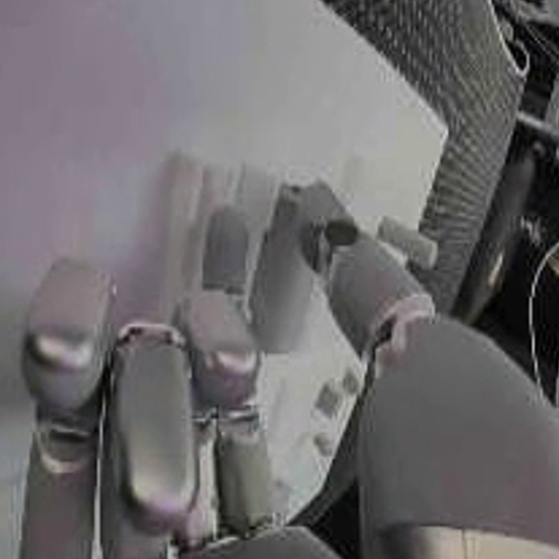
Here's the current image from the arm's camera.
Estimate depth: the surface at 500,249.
1.397 metres.
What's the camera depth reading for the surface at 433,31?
0.233 metres.
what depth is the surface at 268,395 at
0.230 metres.
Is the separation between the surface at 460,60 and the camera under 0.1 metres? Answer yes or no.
No.
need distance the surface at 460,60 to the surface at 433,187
0.103 metres.
